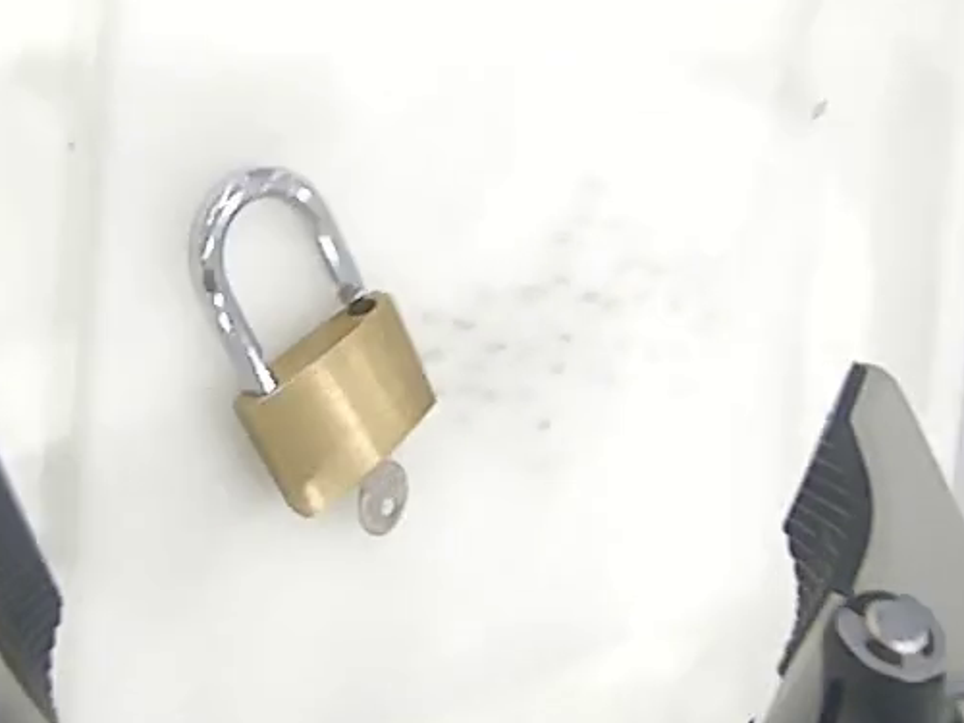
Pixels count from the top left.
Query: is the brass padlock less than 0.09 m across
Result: Yes
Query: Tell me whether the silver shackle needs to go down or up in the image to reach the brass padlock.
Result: Down
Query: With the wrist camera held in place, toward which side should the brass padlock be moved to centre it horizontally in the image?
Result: Right
